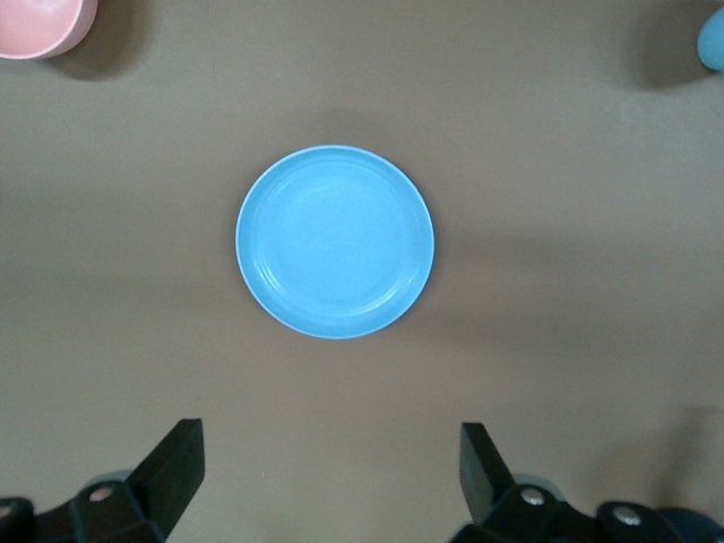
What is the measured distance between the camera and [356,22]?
399mm

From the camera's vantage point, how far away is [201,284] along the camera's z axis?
1.561 feet

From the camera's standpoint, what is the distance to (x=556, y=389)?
0.503 m

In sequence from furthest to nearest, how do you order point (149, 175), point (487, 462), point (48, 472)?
point (48, 472)
point (149, 175)
point (487, 462)

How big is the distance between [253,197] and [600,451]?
0.500 meters

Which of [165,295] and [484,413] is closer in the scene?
[165,295]

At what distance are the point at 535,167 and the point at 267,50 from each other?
28.2 centimetres

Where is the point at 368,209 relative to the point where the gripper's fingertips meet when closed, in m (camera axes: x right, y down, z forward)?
(0.014, -0.124, 0.282)

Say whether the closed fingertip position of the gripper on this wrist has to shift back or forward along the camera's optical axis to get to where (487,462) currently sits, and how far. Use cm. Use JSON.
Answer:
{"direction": "back", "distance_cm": 4.4}

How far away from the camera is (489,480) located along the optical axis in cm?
11.4

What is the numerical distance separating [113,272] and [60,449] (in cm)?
25.6

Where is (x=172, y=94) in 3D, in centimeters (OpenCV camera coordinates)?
(-18.6, -17.3, 42.0)

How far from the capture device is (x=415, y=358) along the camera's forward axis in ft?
1.625

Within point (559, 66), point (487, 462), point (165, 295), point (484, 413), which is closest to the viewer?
point (487, 462)

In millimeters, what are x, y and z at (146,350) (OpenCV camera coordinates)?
(-251, 88, 499)

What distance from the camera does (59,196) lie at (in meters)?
0.451

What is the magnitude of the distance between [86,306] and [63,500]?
28.4cm

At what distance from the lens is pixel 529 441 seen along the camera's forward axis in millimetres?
524

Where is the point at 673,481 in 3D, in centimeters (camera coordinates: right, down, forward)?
(38.1, 25.7, 53.5)

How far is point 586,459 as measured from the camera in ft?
1.737

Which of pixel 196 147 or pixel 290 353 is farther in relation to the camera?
pixel 290 353

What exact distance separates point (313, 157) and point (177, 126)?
5.49 inches

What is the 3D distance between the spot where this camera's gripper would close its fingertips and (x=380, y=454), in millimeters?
404

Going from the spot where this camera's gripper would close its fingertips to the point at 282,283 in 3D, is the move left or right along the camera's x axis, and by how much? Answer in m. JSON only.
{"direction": "left", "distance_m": 0.077}

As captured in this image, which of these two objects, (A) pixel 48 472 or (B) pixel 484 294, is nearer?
(B) pixel 484 294

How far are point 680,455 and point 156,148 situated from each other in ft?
2.260

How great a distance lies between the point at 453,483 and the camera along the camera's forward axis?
544 mm
